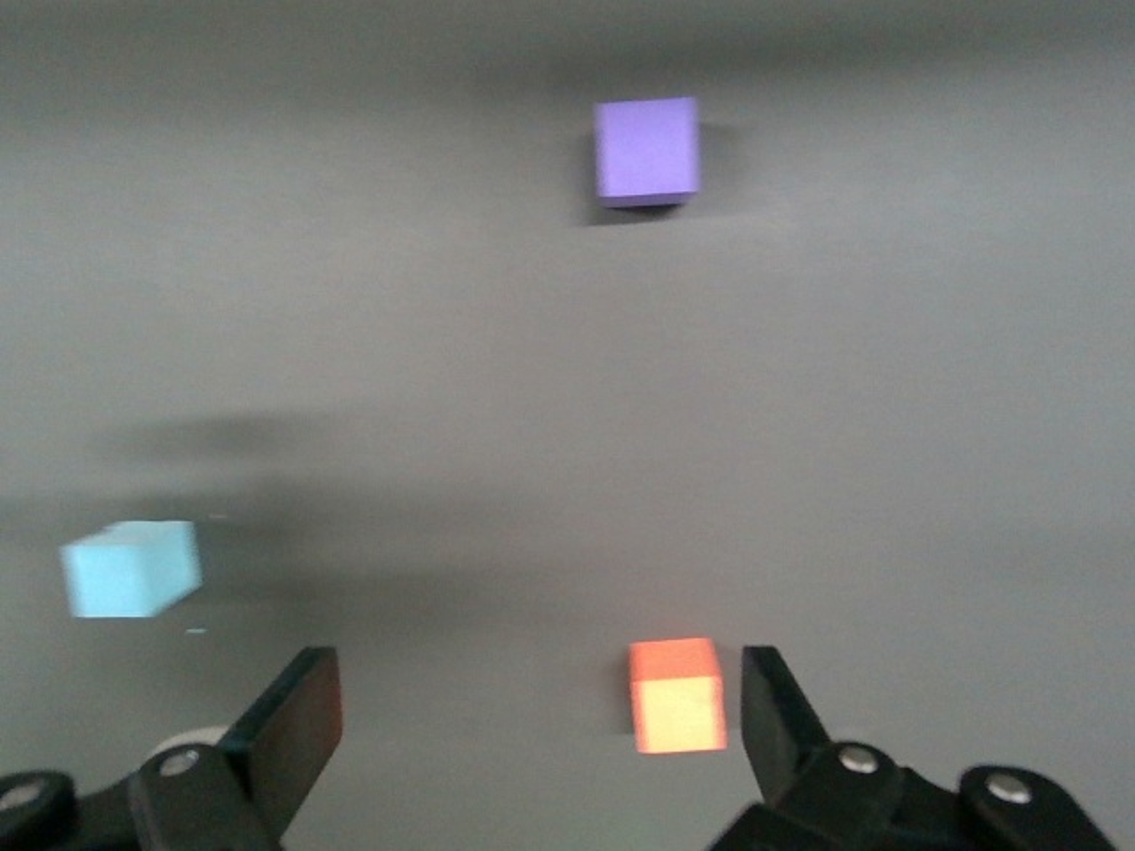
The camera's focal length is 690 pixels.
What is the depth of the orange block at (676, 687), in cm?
51.4
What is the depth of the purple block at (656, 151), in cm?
44.9
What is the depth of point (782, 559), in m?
0.556
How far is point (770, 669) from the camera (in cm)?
13.5
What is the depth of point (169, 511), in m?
0.578
